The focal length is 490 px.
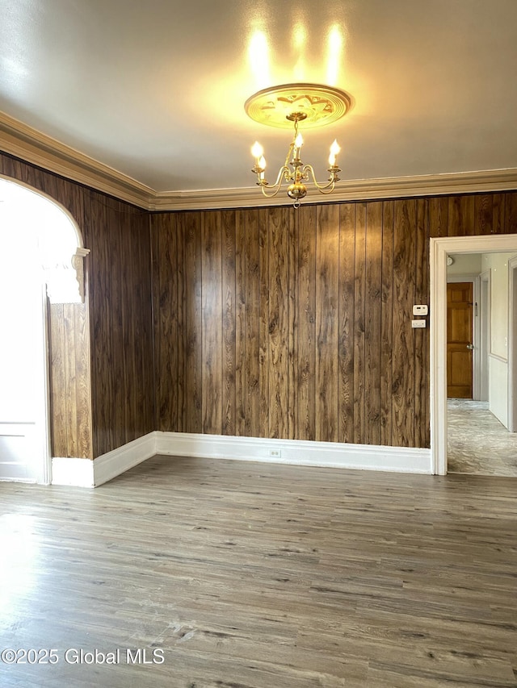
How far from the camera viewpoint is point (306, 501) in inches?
157

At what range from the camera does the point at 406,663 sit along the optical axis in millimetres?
2096

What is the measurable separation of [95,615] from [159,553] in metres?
0.67

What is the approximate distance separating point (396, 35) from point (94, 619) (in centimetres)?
310

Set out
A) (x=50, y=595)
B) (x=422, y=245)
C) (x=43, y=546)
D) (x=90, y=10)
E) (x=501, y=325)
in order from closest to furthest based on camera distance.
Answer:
(x=90, y=10) < (x=50, y=595) < (x=43, y=546) < (x=422, y=245) < (x=501, y=325)

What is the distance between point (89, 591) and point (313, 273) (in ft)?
11.1

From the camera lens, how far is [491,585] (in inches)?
106

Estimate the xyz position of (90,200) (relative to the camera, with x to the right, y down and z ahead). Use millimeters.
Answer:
(-1475, -1260, 4312)

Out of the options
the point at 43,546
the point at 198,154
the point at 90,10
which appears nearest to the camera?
the point at 90,10

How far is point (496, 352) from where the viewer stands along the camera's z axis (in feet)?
24.4

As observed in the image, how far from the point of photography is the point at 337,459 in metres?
4.95

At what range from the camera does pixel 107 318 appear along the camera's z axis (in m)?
4.56

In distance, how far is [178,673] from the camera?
6.73 ft

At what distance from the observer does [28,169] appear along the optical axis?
361cm

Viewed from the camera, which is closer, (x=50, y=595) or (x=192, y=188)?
(x=50, y=595)

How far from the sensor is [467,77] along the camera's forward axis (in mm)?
2611

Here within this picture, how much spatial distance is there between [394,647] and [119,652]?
1229 millimetres

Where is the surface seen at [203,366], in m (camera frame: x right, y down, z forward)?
(-0.58, 0.24, 5.26)

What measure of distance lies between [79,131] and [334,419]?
3.35m

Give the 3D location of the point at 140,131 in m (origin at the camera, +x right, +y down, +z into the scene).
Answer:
(-0.80, -1.45, 3.36)

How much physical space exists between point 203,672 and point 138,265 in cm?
389

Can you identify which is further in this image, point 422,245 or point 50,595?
point 422,245
